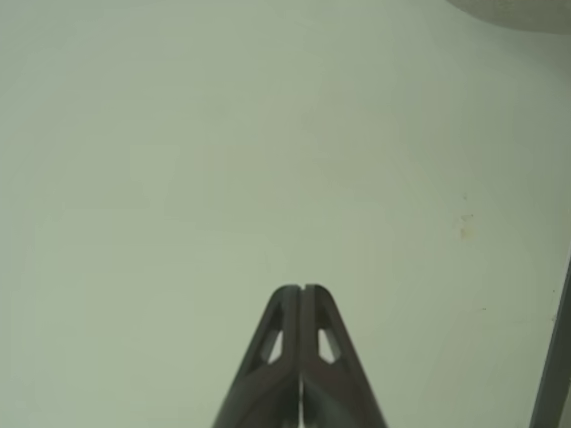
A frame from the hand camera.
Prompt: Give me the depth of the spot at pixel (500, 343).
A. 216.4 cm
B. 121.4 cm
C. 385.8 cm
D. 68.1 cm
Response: D

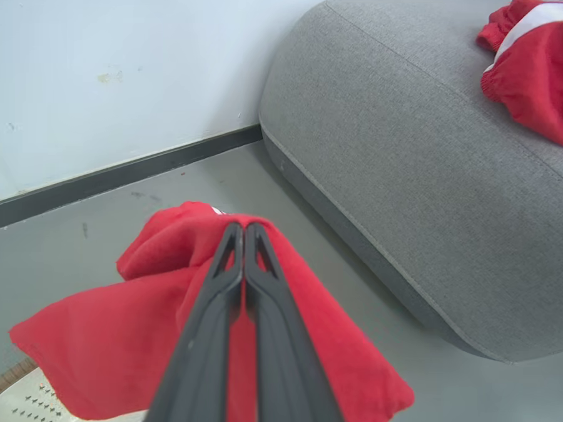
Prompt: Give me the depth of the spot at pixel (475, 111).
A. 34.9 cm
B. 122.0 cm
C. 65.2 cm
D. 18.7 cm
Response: A

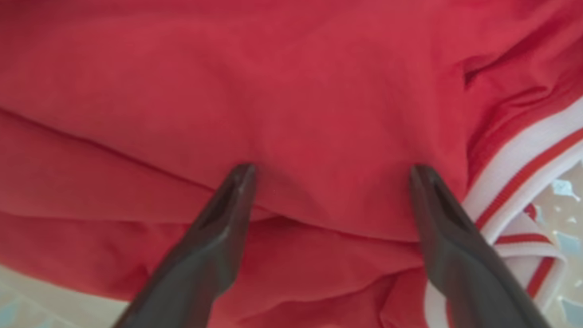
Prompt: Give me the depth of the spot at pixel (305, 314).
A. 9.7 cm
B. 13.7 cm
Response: B

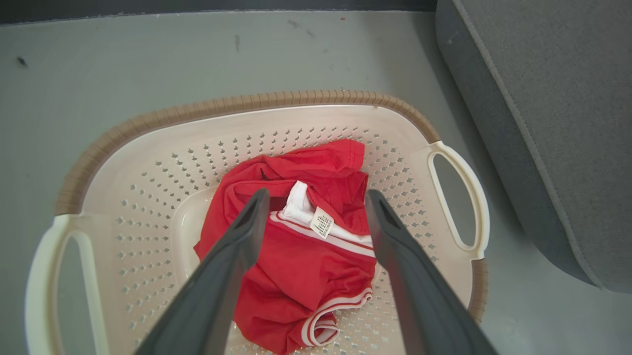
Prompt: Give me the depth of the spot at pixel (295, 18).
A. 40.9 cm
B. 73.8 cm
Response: A

